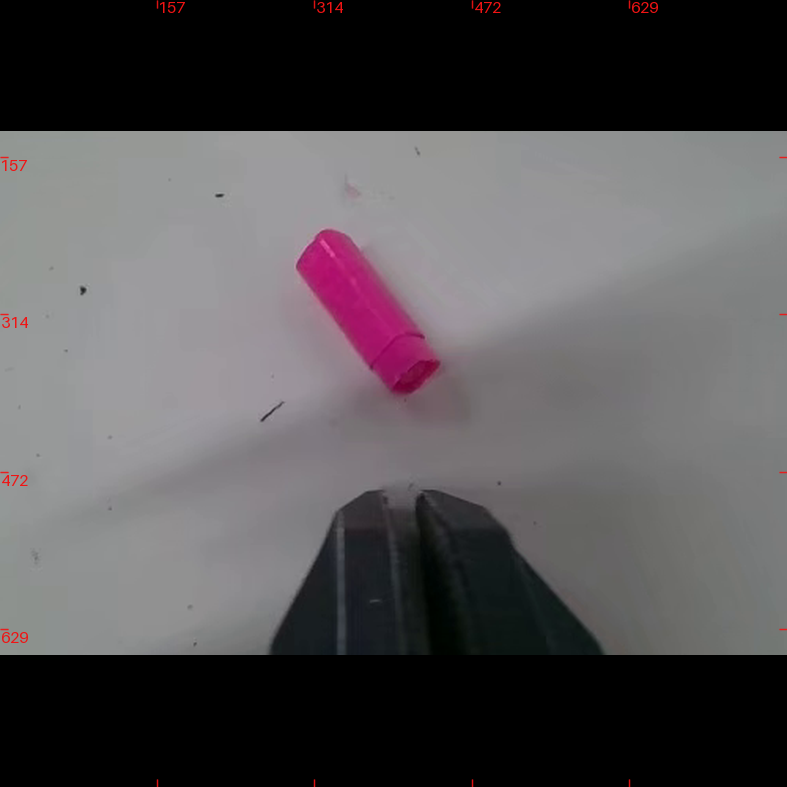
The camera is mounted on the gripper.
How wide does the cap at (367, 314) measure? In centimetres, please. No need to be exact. 1
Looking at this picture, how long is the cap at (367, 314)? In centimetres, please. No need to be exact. 3
